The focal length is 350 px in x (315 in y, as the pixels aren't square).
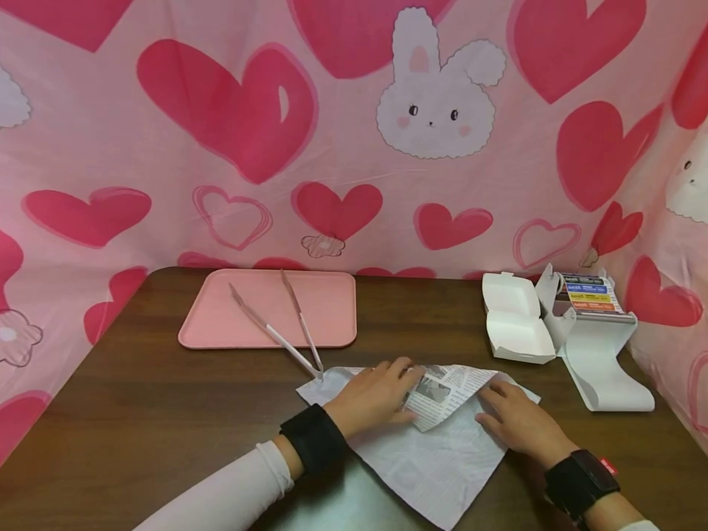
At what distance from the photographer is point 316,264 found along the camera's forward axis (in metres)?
0.77

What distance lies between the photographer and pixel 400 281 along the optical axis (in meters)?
0.81

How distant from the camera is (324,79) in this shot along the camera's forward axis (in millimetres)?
477

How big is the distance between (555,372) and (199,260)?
75.7 centimetres

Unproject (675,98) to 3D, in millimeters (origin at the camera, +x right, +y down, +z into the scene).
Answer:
(548, -319, 526)

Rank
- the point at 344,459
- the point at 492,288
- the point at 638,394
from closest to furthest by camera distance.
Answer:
1. the point at 344,459
2. the point at 638,394
3. the point at 492,288

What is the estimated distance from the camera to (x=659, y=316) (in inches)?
22.36

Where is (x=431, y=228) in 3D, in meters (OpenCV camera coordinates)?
(0.154, -0.081, 0.675)

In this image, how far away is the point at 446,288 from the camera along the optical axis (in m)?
0.80

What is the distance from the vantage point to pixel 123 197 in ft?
1.99

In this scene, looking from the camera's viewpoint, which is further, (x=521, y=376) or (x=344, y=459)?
(x=521, y=376)

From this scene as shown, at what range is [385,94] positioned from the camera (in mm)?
483

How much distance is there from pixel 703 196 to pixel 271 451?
0.74 m

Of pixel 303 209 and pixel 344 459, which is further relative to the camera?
pixel 303 209

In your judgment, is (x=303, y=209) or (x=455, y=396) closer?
(x=455, y=396)

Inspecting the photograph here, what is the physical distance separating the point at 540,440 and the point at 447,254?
1.407 feet

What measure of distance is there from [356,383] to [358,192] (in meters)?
0.35

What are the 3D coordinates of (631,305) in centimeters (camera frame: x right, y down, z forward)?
(54.2, 8.6, 61.3)

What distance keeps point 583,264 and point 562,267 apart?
0.262 ft

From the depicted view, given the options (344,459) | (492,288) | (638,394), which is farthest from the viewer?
(492,288)

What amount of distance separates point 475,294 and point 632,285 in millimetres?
313

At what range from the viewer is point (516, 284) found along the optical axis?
760 millimetres

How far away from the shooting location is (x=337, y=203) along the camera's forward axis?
0.63 meters
